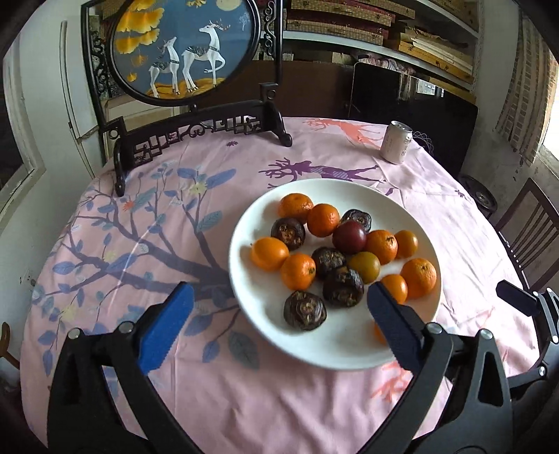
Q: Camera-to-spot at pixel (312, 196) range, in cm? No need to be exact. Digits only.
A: 30
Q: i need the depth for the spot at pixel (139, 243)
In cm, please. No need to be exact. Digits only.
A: 26
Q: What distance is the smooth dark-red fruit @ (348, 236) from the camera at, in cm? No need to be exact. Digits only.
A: 22
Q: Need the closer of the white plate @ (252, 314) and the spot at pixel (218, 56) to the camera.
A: white plate @ (252, 314)
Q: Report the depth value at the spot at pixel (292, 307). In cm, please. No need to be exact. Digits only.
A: 18
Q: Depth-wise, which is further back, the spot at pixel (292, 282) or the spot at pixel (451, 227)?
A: spot at pixel (451, 227)
